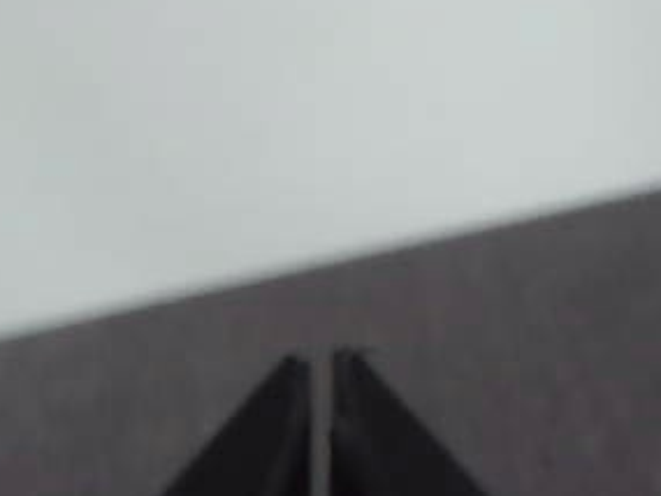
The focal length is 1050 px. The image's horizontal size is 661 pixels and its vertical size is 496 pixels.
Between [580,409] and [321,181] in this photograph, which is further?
[321,181]

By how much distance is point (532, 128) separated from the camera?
736 mm

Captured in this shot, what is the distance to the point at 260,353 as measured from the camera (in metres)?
0.675

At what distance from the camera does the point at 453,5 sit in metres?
0.690

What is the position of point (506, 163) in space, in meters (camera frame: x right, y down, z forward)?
(0.126, -0.060, 0.747)

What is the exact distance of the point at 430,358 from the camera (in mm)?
625

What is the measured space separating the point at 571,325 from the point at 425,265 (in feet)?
0.478

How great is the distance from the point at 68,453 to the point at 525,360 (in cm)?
26.6

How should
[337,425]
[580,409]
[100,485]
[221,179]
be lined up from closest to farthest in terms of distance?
[337,425]
[580,409]
[100,485]
[221,179]

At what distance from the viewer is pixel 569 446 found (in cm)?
51.7

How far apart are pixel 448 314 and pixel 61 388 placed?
25.6 centimetres

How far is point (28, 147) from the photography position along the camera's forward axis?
2.347 feet

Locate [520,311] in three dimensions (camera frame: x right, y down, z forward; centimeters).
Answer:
(11.6, 3.8, 65.1)

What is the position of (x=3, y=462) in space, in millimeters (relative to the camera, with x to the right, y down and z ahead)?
(-190, 124, 626)

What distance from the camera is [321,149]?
73.1 centimetres

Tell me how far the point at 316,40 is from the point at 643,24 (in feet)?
0.733

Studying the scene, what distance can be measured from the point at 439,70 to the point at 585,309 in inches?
7.51

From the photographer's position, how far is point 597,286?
2.160 feet

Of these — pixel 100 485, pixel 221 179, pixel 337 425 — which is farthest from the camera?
pixel 221 179

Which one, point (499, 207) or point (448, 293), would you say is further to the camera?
point (499, 207)

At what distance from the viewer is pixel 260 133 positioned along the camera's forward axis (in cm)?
72.2

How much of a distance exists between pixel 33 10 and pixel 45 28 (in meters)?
0.014

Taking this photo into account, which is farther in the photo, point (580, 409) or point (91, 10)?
point (91, 10)
